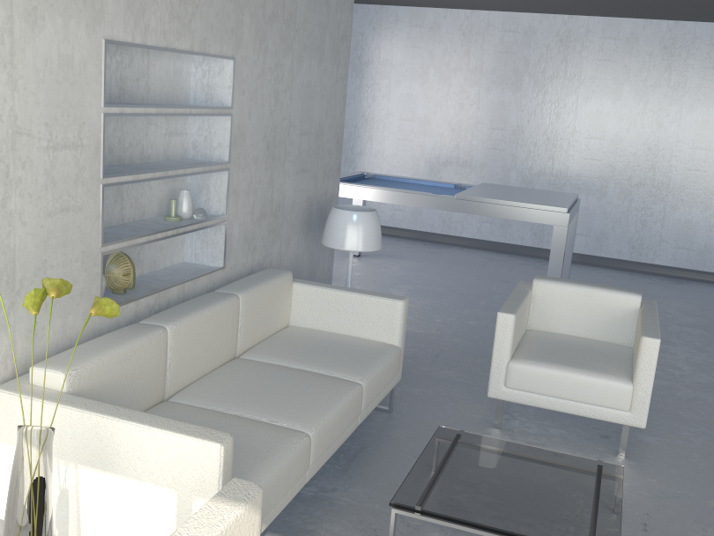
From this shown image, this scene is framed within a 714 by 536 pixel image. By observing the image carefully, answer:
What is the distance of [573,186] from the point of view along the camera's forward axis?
806 centimetres

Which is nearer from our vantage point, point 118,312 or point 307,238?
point 118,312

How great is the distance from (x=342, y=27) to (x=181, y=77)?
1.49 metres

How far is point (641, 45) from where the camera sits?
760cm

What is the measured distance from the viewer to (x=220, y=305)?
330cm

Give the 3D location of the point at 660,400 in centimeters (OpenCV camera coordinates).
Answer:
(173, 76, 445)

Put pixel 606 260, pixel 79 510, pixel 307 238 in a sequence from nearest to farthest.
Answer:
pixel 79 510 → pixel 307 238 → pixel 606 260

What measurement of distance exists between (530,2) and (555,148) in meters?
1.61

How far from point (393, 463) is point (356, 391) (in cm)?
41

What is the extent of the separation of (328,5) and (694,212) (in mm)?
4876

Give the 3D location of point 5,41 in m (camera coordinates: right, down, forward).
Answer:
(-1.03, -0.66, 2.29)

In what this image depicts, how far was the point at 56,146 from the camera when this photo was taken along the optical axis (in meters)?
2.56

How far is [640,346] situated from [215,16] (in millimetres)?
2399

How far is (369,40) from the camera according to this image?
851 centimetres

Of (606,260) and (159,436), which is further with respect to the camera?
(606,260)

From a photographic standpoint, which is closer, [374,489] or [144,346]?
[144,346]

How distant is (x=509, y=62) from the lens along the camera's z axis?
805 centimetres

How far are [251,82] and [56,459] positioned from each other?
2047 mm

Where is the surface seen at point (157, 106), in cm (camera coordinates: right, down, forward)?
(-78, -63, 304)

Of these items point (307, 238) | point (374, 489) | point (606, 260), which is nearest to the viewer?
point (374, 489)

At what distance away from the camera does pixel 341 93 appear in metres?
4.88

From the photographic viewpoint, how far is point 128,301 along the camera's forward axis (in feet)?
10.1

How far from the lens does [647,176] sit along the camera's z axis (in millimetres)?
7804
